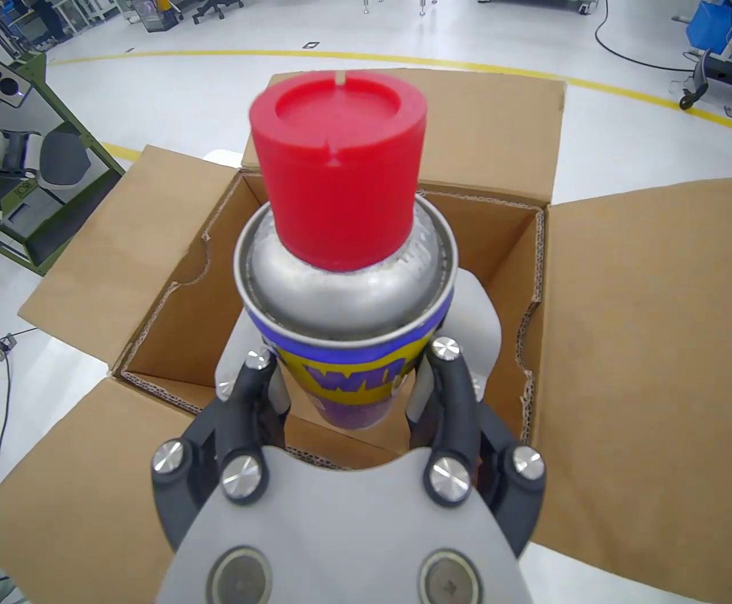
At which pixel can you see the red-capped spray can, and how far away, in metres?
(337, 171), 0.048 metres

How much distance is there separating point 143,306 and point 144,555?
0.600ft

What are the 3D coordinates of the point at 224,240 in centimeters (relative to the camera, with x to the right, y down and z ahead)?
(-14.5, -5.0, 29.5)

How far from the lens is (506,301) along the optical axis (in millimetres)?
247

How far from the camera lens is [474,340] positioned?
90 millimetres

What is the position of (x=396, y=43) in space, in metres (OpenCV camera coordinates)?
(0.294, -1.816, 1.949)

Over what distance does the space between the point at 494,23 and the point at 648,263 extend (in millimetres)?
2819

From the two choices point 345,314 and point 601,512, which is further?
point 601,512

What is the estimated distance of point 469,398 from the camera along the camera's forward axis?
73mm

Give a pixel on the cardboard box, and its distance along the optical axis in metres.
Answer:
(481, 227), 0.256 metres

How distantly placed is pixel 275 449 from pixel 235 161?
0.598m

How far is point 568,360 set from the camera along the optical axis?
0.522 ft

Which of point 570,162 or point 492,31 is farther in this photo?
point 492,31

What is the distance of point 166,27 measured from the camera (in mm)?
2682

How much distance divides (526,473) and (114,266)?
1.104 ft

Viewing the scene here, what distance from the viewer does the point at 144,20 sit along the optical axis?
266.9 centimetres

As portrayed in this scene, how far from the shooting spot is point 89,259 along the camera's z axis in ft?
0.822

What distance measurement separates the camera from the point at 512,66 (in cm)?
162.1

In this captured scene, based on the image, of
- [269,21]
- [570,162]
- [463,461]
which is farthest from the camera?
[269,21]
